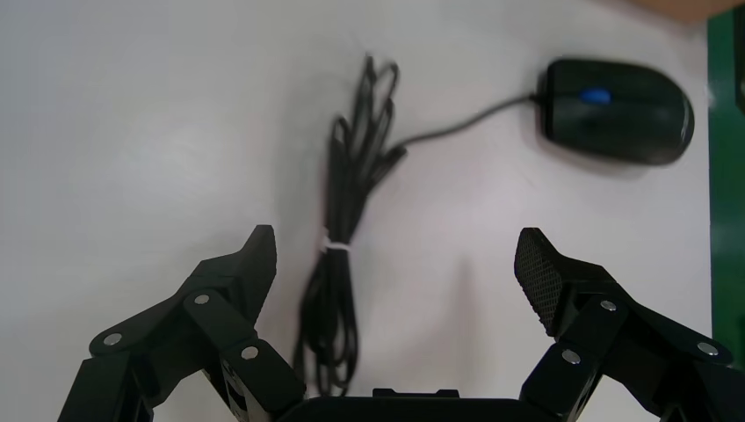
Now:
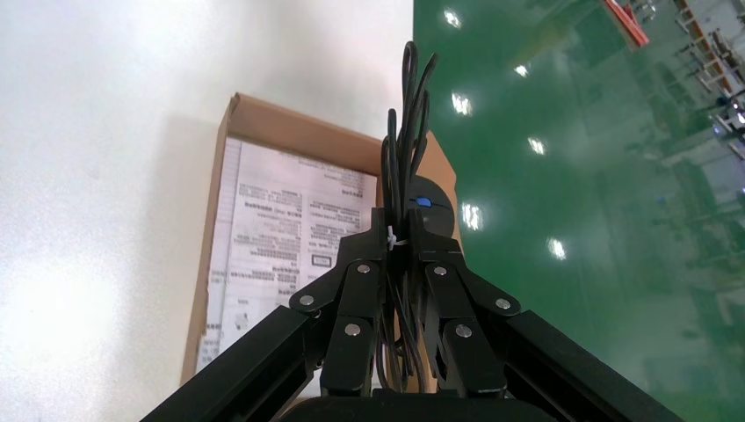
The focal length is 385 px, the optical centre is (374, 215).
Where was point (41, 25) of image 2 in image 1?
out of view
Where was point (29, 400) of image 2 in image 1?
out of view
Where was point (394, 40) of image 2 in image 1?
out of view
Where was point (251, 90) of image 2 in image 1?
out of view
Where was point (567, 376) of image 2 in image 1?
on the gripper
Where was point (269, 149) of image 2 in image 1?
out of view
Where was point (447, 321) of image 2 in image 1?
on the gripper
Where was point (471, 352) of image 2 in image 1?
on the gripper
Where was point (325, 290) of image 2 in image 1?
on the gripper
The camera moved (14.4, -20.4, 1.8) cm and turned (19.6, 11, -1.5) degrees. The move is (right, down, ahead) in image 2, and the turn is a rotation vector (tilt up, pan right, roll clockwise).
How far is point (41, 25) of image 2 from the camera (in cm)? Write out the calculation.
Same point in image 1: out of view, so can't triangulate
Depth: about 29.2 cm
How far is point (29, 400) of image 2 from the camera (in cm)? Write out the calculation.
Same point in image 1: out of view, so can't triangulate
Depth: about 21.5 cm
